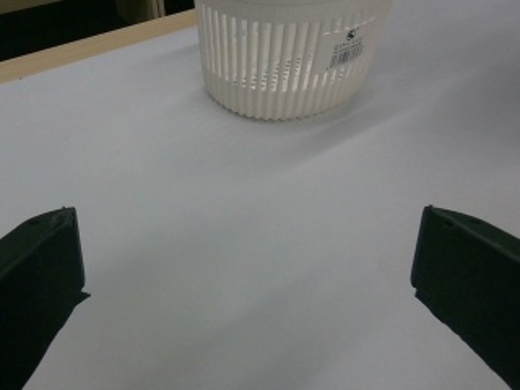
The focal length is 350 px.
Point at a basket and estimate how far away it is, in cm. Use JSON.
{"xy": [285, 62], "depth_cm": 24.8}
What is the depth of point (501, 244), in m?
0.070
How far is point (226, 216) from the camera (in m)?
0.229
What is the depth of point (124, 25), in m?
1.966
